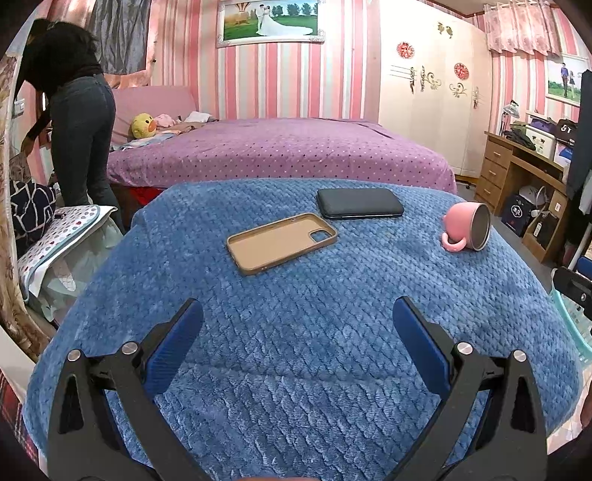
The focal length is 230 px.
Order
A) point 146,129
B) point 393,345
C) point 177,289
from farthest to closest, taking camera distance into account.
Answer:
point 146,129, point 177,289, point 393,345

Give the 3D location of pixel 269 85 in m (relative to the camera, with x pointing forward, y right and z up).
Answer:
(2.351, -0.331, 1.891)

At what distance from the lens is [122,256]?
0.276 meters

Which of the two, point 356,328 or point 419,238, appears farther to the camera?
point 419,238

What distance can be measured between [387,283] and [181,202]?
0.378m

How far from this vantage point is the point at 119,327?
0.182 metres

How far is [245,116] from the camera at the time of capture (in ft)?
8.452

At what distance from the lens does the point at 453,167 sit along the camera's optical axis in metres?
2.206

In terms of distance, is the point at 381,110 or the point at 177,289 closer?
the point at 177,289

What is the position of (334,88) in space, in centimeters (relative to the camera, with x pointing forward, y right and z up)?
(235.9, 46.5, 184.5)

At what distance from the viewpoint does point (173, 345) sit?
0.073m

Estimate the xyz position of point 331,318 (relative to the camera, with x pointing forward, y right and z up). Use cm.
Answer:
(22.1, 3.5, -7.8)

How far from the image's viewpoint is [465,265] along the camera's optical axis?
27.5 cm

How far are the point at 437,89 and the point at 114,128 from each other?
119.90 inches

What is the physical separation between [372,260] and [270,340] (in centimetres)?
16.9

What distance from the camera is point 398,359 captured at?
0.176 m

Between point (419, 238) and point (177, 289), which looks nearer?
point (177, 289)

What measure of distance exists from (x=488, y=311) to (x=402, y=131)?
7.869 ft

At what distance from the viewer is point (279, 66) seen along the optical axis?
7.259ft

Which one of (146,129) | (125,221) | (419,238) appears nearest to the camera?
(419,238)

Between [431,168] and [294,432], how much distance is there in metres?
1.149

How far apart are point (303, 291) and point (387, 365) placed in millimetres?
120

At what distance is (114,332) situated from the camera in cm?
17.5
